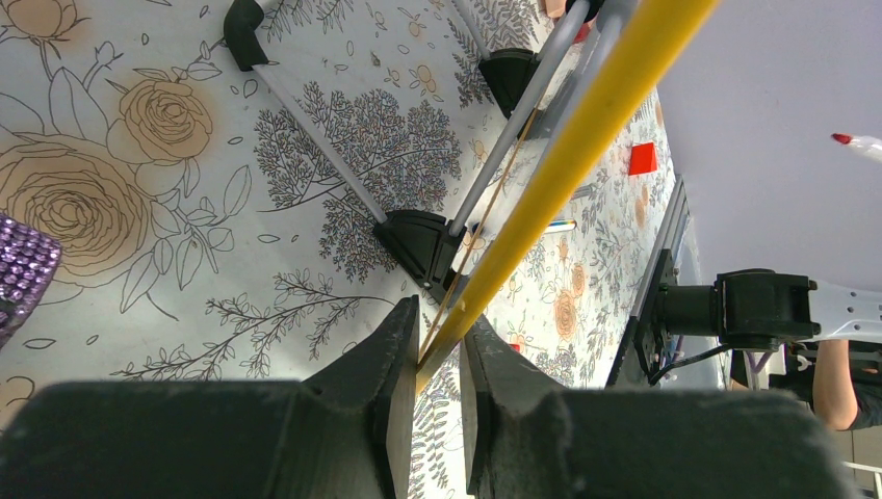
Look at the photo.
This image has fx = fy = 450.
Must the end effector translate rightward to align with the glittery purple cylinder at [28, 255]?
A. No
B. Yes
A

